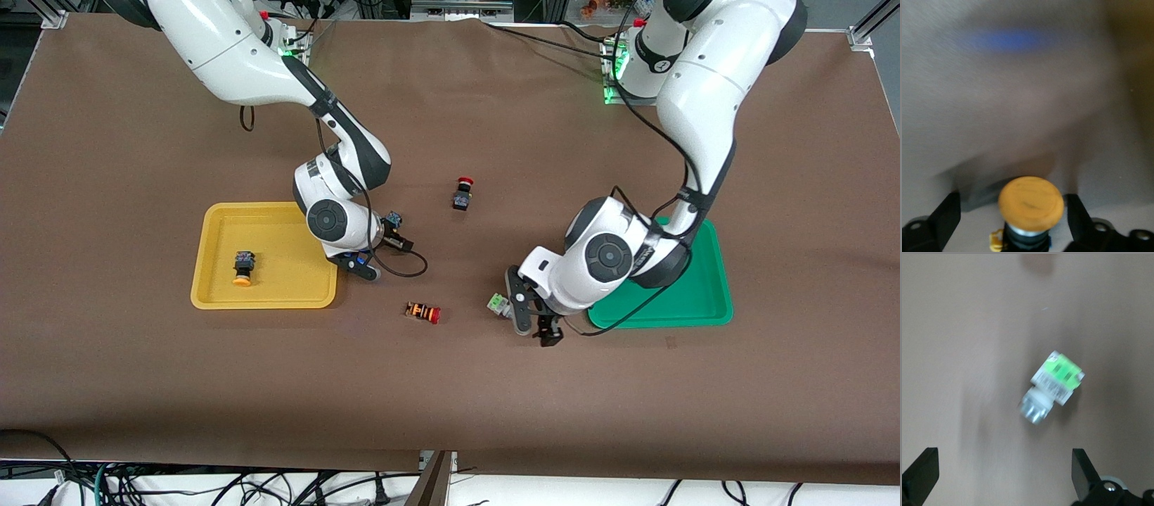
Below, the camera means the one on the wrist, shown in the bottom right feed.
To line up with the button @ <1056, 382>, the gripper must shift right.
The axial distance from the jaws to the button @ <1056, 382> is 4 centimeters.
